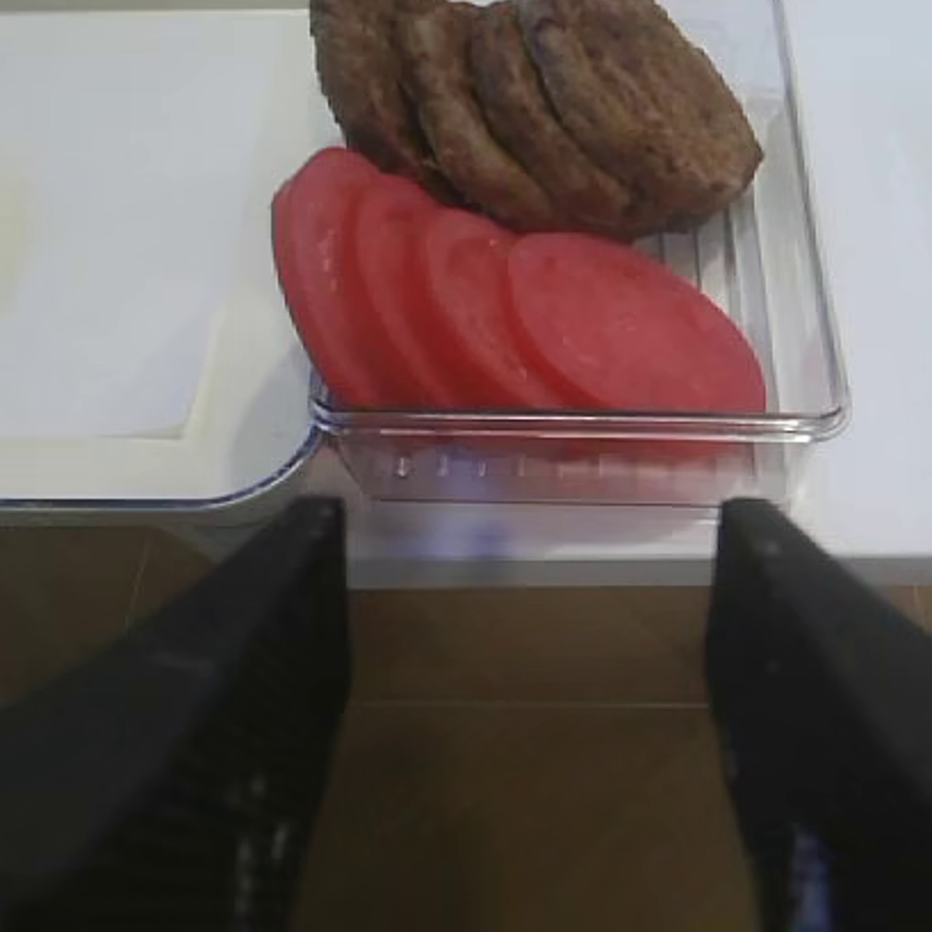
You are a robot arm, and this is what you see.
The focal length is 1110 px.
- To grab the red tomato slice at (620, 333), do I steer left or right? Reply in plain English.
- The red tomato slice at (620, 333) is positioned to the gripper's right.
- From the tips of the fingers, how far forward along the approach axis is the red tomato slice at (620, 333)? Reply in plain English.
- Along where the gripper points, the separation between its tips and the red tomato slice at (620, 333) is 0.179 m.
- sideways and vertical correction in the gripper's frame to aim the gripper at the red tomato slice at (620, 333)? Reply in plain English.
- Aligning the claw with the red tomato slice at (620, 333) in the end effector's frame takes 0.026 m to the right and 0.039 m down.
